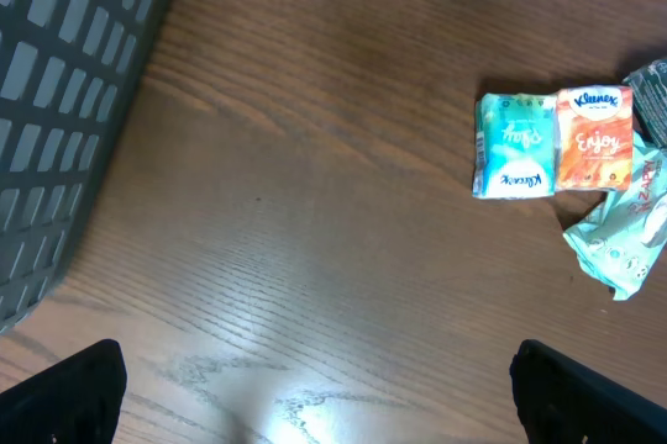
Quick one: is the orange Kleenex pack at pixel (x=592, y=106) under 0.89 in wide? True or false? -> False
